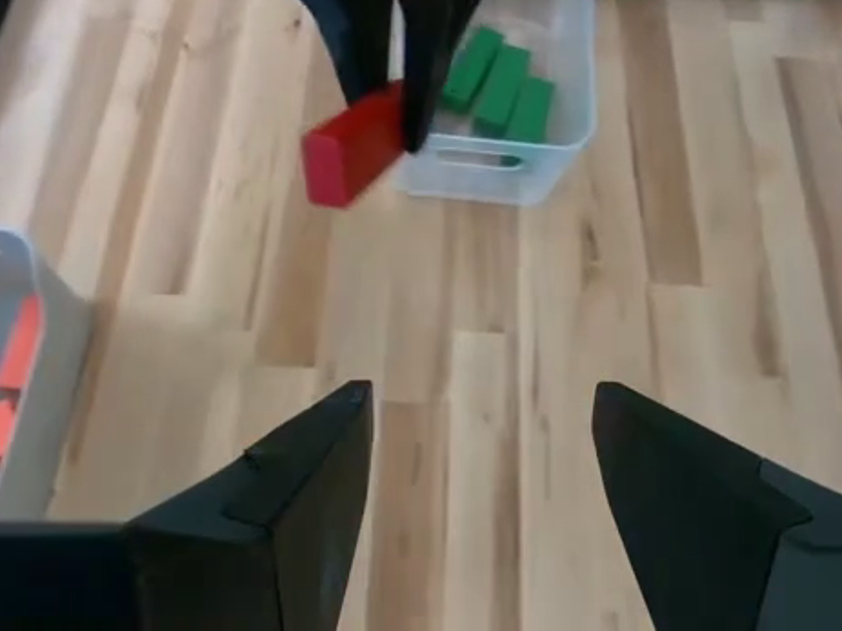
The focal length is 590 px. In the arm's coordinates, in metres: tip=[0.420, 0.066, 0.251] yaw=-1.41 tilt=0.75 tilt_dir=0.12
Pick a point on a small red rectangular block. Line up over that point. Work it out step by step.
Small red rectangular block: pixel (353, 146)
Where the gripper would land: (444, 510)
Offset right in the picture ≈ -0.036 m
Offset up in the picture ≈ 0.092 m
Picture right, in the arm's axes = (cos(yaw), sin(yaw)) = (cos(-1.41), sin(-1.41)) = (0.160, -0.987)
Picture up, in the arm's axes = (-sin(yaw), cos(yaw)) = (0.987, 0.160)
Move = offset right × picture right + offset up × picture up = -0.036 × (0.160, -0.987) + 0.092 × (0.987, 0.160) = (0.085, 0.050) m
Target = tip + move = (0.420, 0.066) + (0.085, 0.050) = (0.505, 0.116) m
Distance to move = √(0.085² + 0.050²) = 0.099 m
Lined up already (within 0.02 m)? 0.099 ≥ 0.02, so no
